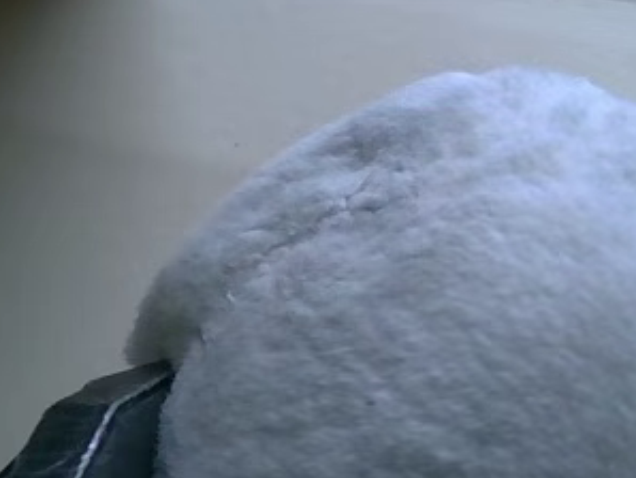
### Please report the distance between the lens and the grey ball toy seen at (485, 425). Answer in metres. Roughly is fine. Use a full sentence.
The depth of the grey ball toy seen at (485, 425) is 0.06 metres.

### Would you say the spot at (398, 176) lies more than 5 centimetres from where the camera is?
Yes

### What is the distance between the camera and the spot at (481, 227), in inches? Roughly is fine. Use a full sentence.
From the viewpoint of this photo, the spot at (481, 227) is 3 inches away.

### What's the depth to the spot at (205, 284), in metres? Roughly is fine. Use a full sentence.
The z-distance from the camera to the spot at (205, 284) is 0.09 metres.

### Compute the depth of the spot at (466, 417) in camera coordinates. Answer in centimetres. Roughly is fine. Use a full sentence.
The spot at (466, 417) appears at a camera distance of 6 centimetres.

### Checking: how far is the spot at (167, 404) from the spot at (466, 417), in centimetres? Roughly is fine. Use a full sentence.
The distance of the spot at (167, 404) from the spot at (466, 417) is about 3 centimetres.

